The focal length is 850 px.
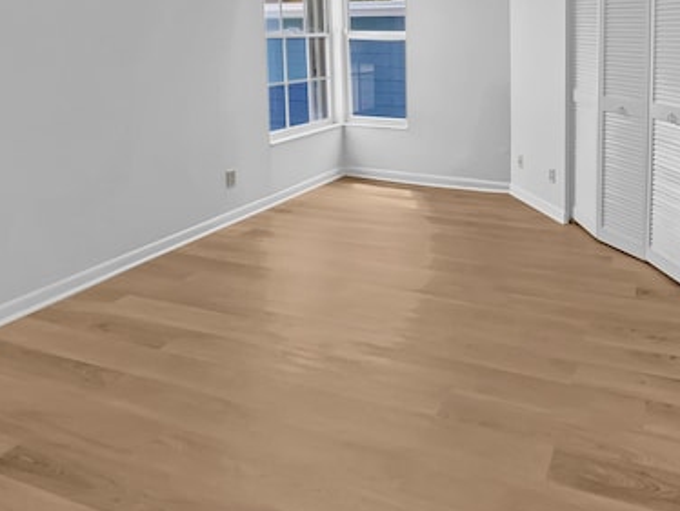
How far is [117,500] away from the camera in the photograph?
2464mm

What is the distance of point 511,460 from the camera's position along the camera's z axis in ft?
8.76

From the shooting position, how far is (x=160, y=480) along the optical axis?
8.44ft

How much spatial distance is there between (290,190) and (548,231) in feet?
6.76

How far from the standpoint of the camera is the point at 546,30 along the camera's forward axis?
577 centimetres

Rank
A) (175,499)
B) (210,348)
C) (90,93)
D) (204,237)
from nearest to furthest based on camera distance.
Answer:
(175,499) < (210,348) < (90,93) < (204,237)

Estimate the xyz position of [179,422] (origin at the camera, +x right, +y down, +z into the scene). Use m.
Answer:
(-0.55, 0.57, 2.95)

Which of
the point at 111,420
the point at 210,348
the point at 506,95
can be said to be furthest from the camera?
the point at 506,95

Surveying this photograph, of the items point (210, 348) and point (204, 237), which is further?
point (204, 237)

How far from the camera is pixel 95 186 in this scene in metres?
4.43

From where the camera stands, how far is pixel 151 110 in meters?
4.81

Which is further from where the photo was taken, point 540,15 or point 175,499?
point 540,15

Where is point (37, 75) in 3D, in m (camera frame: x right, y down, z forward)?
(-1.42, -0.84, 3.96)

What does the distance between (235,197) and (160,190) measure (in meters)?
0.89

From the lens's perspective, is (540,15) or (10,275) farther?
(540,15)

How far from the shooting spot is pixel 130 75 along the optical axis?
4.59m

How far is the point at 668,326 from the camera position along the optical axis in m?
3.78

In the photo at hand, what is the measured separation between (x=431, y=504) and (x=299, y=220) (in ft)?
11.8

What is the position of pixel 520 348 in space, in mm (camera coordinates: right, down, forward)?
(749, 382, 3569)

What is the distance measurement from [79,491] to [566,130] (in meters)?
4.08

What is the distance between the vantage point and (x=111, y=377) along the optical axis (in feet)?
10.9

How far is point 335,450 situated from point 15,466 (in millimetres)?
993

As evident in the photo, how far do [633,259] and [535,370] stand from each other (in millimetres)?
1761
